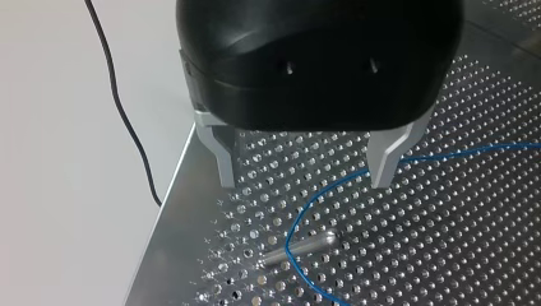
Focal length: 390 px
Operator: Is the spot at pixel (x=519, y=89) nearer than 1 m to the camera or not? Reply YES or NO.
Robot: YES.
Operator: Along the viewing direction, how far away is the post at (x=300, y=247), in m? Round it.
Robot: 0.28
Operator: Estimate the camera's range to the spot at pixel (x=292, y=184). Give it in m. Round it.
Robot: 0.42
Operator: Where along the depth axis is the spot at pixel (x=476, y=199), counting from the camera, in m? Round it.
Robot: 0.49
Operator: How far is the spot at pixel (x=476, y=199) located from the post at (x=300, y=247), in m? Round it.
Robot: 0.32
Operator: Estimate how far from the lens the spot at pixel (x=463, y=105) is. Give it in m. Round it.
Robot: 0.54
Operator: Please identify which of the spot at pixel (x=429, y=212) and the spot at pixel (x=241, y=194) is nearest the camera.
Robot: spot at pixel (x=241, y=194)
